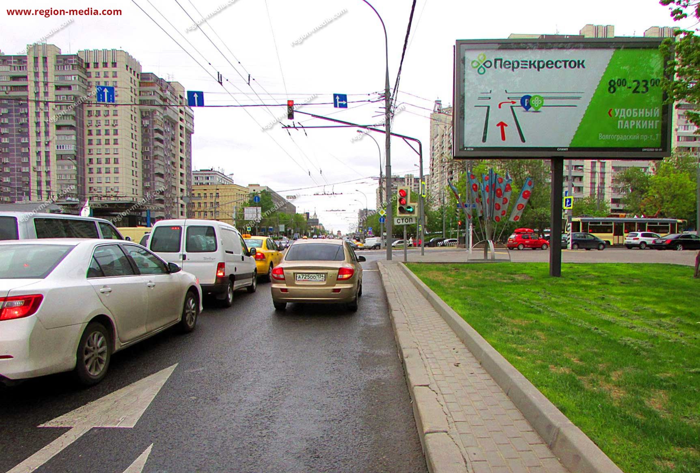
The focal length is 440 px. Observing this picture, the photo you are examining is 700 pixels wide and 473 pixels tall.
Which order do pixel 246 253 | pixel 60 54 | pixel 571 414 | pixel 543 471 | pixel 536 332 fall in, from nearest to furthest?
pixel 543 471
pixel 571 414
pixel 536 332
pixel 246 253
pixel 60 54

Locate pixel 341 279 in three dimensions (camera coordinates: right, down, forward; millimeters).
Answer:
(-159, 812, 8305)

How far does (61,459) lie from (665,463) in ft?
12.5

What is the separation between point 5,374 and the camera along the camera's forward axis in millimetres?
3666

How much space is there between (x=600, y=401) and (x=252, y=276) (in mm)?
9485

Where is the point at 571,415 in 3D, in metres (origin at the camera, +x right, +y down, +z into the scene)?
(1.61, 1.30, 3.24)

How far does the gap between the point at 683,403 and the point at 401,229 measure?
72002 mm

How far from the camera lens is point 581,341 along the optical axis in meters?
5.36

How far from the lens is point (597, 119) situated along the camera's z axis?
12.5 meters

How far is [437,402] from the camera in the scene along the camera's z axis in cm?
374

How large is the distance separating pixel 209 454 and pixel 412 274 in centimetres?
1134

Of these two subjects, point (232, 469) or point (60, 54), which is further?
point (60, 54)

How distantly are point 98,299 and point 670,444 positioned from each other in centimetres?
495

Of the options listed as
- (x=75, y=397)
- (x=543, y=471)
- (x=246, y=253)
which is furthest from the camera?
(x=246, y=253)

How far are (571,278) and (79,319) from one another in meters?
12.0

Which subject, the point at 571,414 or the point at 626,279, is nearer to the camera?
the point at 571,414

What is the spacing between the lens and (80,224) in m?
8.58

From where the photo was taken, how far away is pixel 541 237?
4212 centimetres

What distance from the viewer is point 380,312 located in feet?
29.3

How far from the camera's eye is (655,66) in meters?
12.4

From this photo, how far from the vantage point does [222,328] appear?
731 cm

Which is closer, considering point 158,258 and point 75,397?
point 75,397

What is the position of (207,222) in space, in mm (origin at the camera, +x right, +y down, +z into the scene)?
(-3074, -307, 9609)
